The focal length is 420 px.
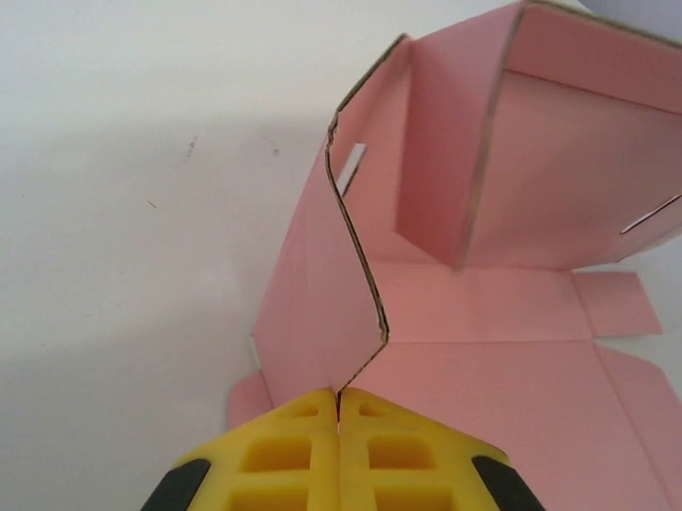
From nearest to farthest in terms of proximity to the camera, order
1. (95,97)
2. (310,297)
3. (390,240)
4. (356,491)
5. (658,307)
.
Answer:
1. (356,491)
2. (310,297)
3. (390,240)
4. (95,97)
5. (658,307)

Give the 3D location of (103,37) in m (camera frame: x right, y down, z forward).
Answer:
(-0.119, -0.111, 0.211)

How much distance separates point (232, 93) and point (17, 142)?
9.9 centimetres

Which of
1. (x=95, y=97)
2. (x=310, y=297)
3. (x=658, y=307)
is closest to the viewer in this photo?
(x=310, y=297)

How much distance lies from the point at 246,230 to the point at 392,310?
0.225 ft

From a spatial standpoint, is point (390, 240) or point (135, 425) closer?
point (135, 425)

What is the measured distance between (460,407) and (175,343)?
0.341ft

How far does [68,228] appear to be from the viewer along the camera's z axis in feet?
0.50

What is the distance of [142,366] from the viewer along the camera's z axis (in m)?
0.13

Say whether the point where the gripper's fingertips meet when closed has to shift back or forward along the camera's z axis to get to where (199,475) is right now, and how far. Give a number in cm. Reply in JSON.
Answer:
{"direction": "back", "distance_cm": 3.4}

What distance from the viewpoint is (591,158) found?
12.7 cm

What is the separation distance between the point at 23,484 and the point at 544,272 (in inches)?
8.21

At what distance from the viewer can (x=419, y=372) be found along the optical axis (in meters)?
0.15

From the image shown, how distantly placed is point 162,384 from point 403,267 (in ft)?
0.33

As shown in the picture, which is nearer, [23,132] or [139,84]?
[23,132]

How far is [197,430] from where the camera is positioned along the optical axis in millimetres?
129

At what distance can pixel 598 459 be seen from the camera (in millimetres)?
158

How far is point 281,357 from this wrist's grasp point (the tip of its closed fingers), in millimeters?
29

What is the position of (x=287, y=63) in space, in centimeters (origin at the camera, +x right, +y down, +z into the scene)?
(-3.0, -11.5, 24.9)

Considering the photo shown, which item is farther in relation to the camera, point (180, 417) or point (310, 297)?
point (180, 417)

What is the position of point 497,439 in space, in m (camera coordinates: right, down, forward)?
(0.058, 0.066, 0.149)

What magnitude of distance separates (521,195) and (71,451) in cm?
15.9

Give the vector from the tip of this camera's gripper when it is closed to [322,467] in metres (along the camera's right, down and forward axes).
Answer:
(-0.004, -0.004, -0.032)

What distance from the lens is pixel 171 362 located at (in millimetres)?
138

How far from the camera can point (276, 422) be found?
75 millimetres

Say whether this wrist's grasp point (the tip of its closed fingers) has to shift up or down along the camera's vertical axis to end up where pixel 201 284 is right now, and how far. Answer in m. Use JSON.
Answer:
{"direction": "up", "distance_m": 0.024}

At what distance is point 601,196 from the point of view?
0.15 meters
